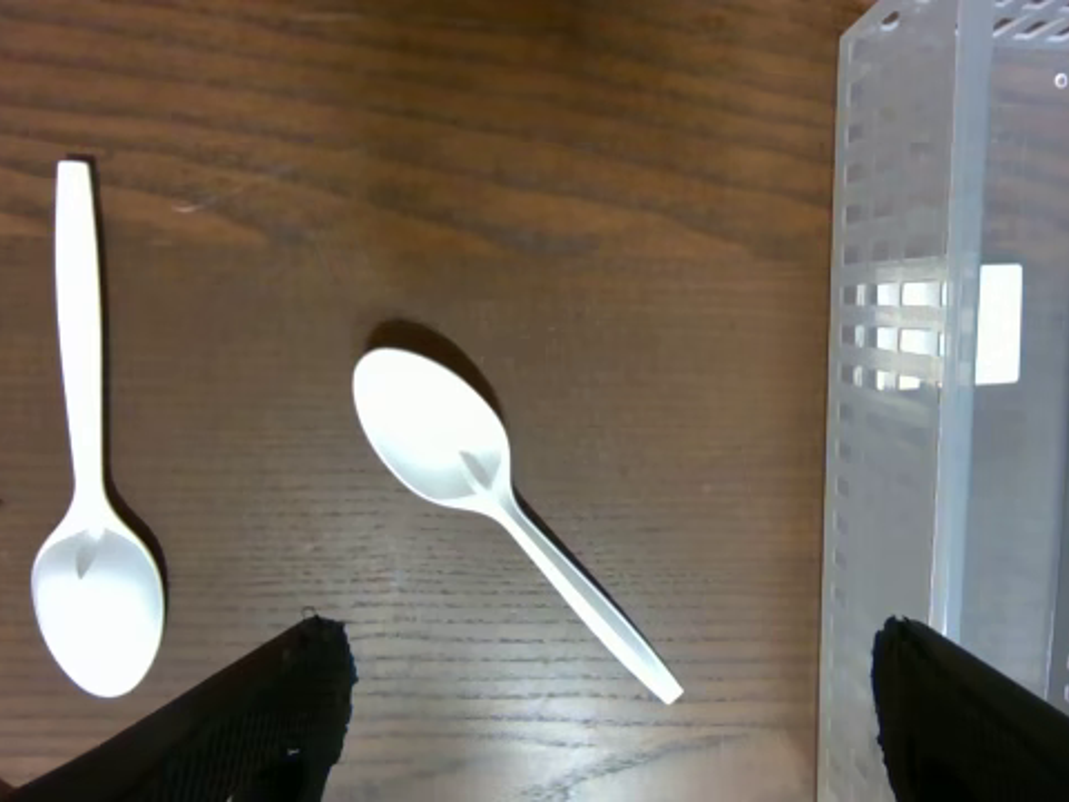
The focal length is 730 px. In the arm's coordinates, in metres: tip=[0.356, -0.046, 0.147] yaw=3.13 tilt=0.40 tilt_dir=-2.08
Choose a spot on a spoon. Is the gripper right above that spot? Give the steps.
Spoon: pixel (433, 426)
Going straight down, the gripper lands at: (510, 456)
Error right in the image ≈ -0.025 m
Error up in the image ≈ 0.011 m
Image right, in the arm's axes = (cos(yaw), sin(yaw)) = (cos(3.13), sin(3.13)) = (-1.000, 0.012)
Image up, in the arm's axes = (-sin(yaw), cos(yaw)) = (-0.012, -1.000)
Move = error right × image right + error up × image up = -0.025 × (-1.000, 0.012) + 0.011 × (-0.012, -1.000) = (0.025, -0.011) m
New position = tip + move = (0.356, -0.046) + (0.025, -0.011) = (0.381, -0.057) m
Length of the move = √(0.025² + (-0.011)²) = 0.027 m
Lined up (within 0.02 m)? 0.027 ≥ 0.02, so no
